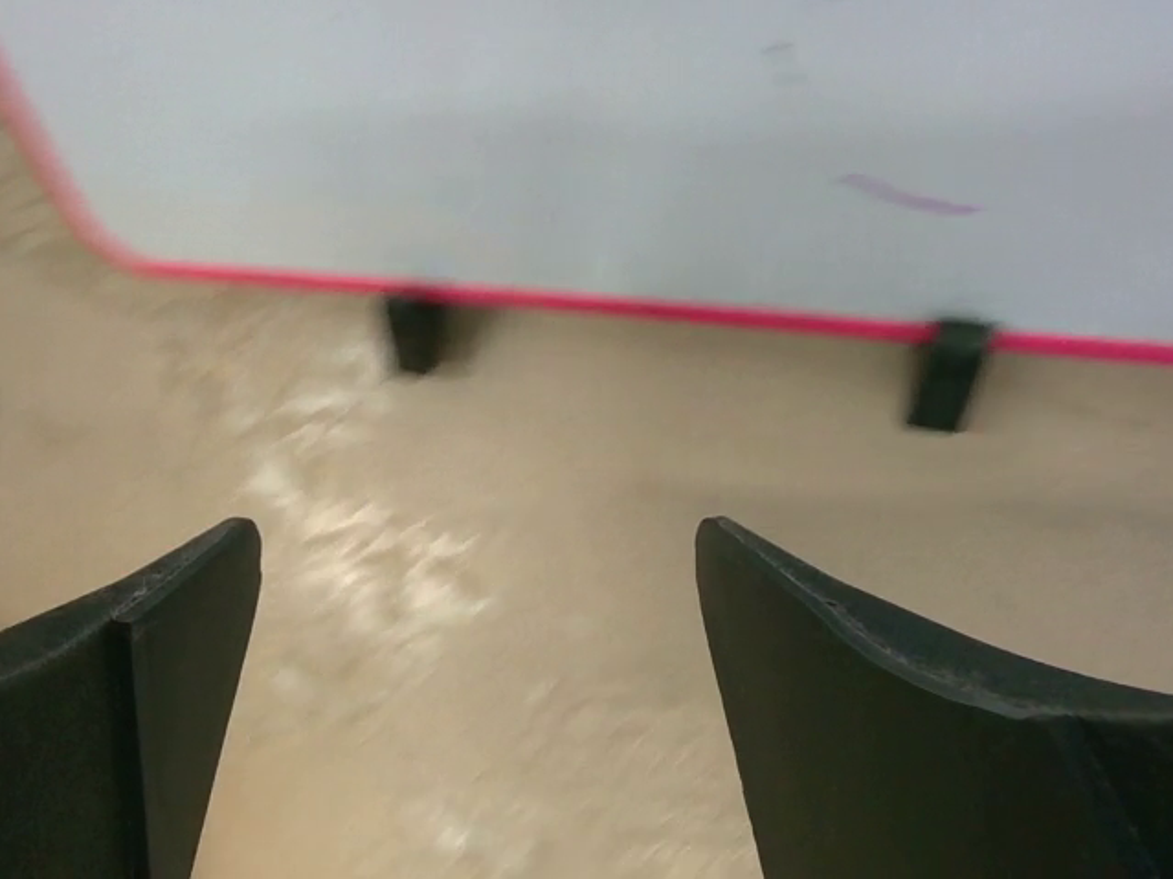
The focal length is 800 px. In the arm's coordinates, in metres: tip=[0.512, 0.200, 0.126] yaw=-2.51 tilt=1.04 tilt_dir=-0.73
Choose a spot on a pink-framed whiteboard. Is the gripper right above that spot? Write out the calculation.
Pink-framed whiteboard: at (812, 164)
Where the gripper would land: (592, 534)
Gap right in the picture ≈ 0.064 m
Gap up in the picture ≈ 0.084 m
Picture right, in the arm's axes = (cos(yaw), sin(yaw)) = (cos(-2.51), sin(-2.51)) = (-0.807, -0.590)
Picture up, in the arm's axes = (-sin(yaw), cos(yaw)) = (0.590, -0.807)
Move = gap right * picture right + gap up * picture up = 0.064 * (-0.807, -0.590) + 0.084 * (0.590, -0.807) = (-0.002, -0.106) m
New position = tip + move = (0.512, 0.200) + (-0.002, -0.106) = (0.510, 0.094) m
Length of the move = sqrt((-0.002)^2 + (-0.106)^2) = 0.106 m
Lined up (within 0.02 m)? 0.106 >= 0.02, so no
